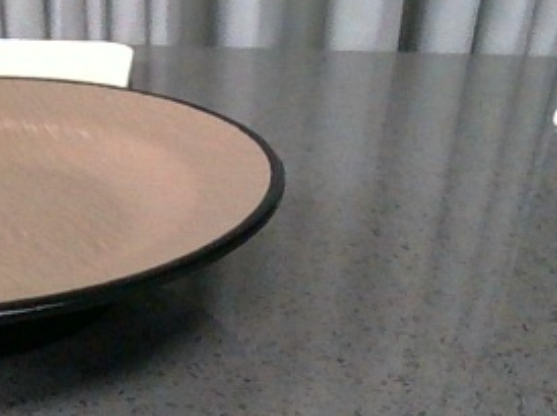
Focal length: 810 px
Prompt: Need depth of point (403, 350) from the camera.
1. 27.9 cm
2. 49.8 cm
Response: 1. 27.9 cm

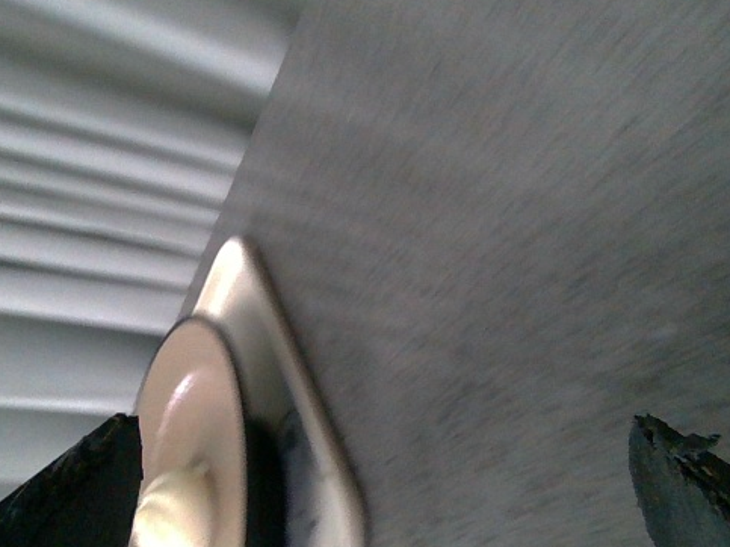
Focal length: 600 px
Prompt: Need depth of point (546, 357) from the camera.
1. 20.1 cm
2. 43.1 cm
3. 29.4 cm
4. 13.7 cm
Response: 1. 20.1 cm

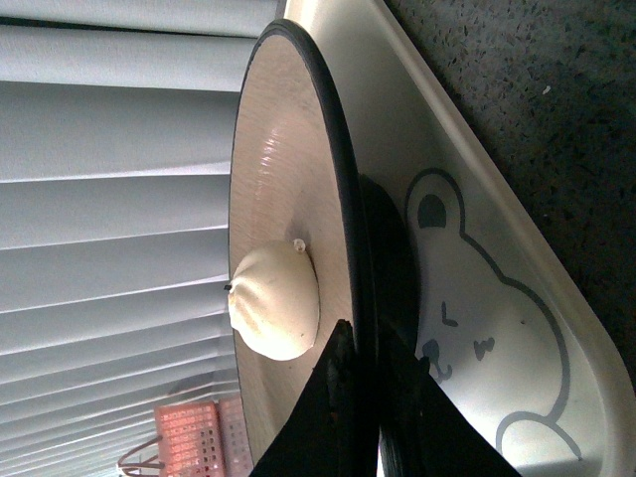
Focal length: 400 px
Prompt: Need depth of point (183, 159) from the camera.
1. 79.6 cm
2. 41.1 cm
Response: 2. 41.1 cm

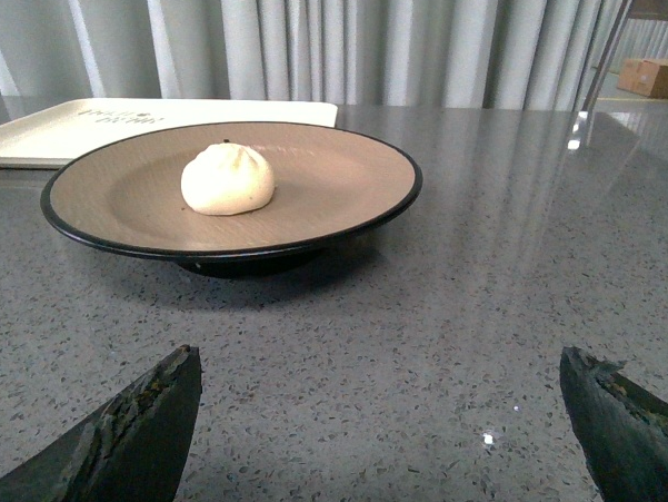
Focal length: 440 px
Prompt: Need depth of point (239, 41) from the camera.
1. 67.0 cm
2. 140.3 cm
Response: 1. 67.0 cm

